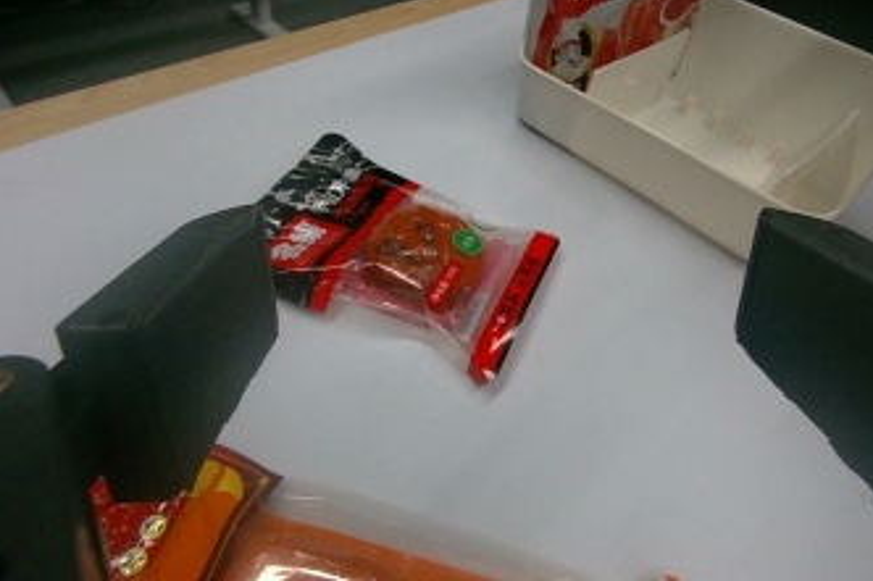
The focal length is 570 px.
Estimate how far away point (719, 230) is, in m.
0.339
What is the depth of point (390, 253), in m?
0.286
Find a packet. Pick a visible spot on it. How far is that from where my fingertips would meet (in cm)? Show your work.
Where the fingertips would meet: at (495, 241), depth: about 10.8 cm
Packet: at (379, 245), depth: about 29.0 cm
Ahead = object depth - fingertip depth = 29.0 - 10.8 = 18.2 cm
Right of the fingertips: about -5.1 cm
Down from the fingertips: about -0.6 cm
Straight-line distance = sqrt(ahead^2 + right^2 + down^2) = sqrt(18.2^2 + (-5.1)^2 + (-0.6)^2) = 18.9 cm
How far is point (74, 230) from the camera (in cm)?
29.5
